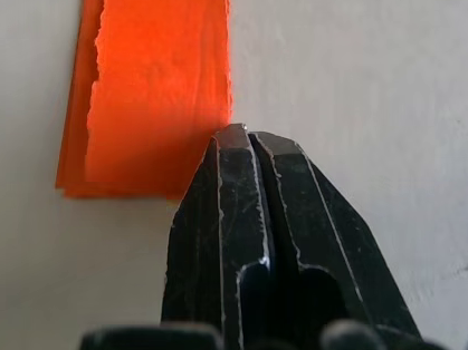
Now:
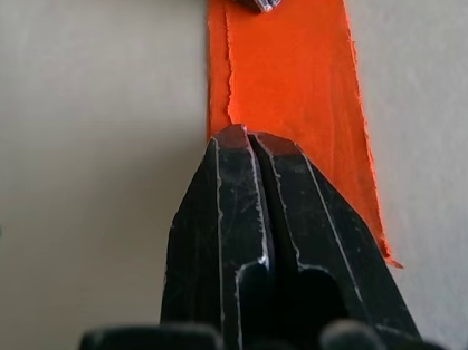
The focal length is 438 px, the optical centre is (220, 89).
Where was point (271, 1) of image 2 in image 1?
out of view
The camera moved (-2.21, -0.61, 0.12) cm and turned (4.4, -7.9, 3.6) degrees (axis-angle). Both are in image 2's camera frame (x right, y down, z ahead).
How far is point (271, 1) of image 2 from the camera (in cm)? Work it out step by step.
Same point in image 1: out of view, so can't triangulate
Estimated depth: about 12.2 cm
